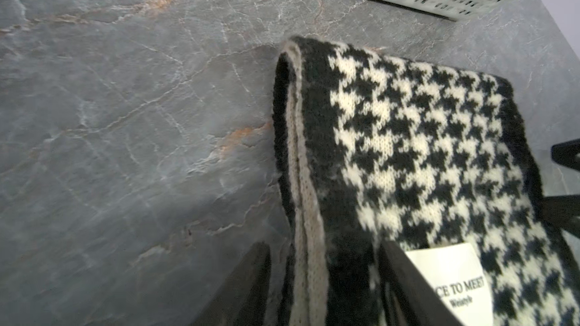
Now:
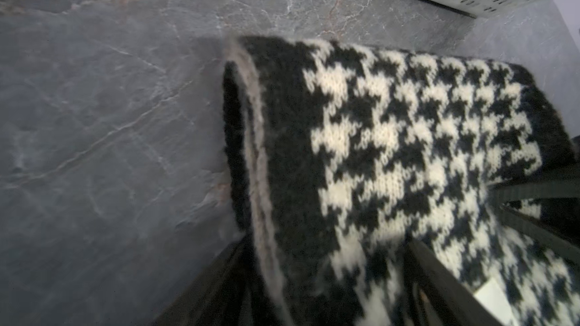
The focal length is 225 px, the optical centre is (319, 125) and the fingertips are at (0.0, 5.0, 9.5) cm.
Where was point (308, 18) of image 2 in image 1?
[296, 23]
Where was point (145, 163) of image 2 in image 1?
[166, 127]
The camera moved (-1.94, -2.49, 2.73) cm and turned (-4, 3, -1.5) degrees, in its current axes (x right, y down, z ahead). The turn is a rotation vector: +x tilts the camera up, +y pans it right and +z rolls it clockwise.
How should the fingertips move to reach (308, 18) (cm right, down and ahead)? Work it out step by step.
Match in image 1: (296, 23)
Lens distortion: small
Without the rotation = (296, 23) rotated by (4, -3, 1.5) degrees = (286, 2)
Disparity in x = 286 - 308 = -22 px
Pixels from centre = 286 - 319 = -33 px
Depth = (focal length * move right - pixels from centre * move ahead) / disparity = (225 * (-1.94) - (-33) * 2.73) / (-22) = (-436.5 - (-90.09)) / (-22) = -346.41 / (-22) = 15.7 cm
Right of the camera: about -0.7 cm
Down from the camera: about -7.0 cm
Offset = (right, down, depth) - fingertips = (-0.7, -7.0, 15.7) - (0.0, 5.0, 9.5) = (-0.7, -12.0, 6.2) cm
Between the fingers? no
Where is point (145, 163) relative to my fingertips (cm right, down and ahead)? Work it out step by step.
Match in image 1: (166, 127)
Lens distortion: small
Without the rotation = (166, 127) rotated by (4, -3, 1.5) degrees = (148, 107)
Disparity in y = 107 - 163 = -56 px
Pixels from centre = 107 - 125 = -18 px
Depth = (focal length * move down - pixels from centre * move ahead) / disparity = (225 * (-2.49) - (-18) * 2.73) / (-56) = (-560.25 - (-49.14)) / (-56) = -511.11 / (-56) = 9.1 cm
Right of the camera = (x - centre x) * depth / focal length = (145 - 319) * 9.1 / 225 = -7.0 cm
Down from the camera = (y - centre y) * depth / focal length = (163 - 125) * 9.1 / 225 = 1.5 cm
Offset = (right, down, depth) - fingertips = (-7.0, 1.5, 9.1) - (0.0, 5.0, 9.5) = (-7.0, -3.5, -0.4) cm
Between the fingers? no
